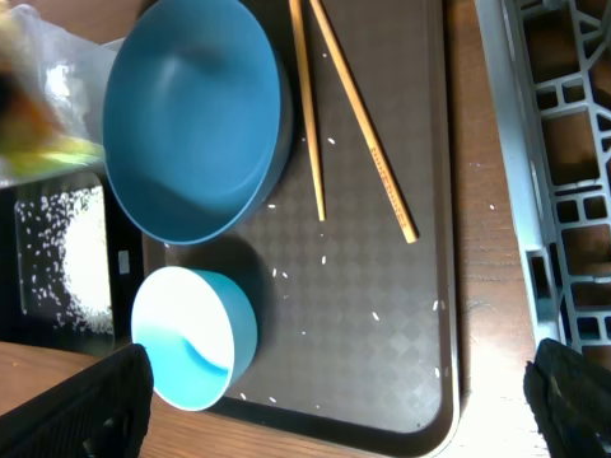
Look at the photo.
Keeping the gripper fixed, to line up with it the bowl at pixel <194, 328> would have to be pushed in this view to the right.
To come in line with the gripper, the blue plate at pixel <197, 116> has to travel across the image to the right.
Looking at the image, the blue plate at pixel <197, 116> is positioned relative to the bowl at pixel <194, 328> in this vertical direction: up.
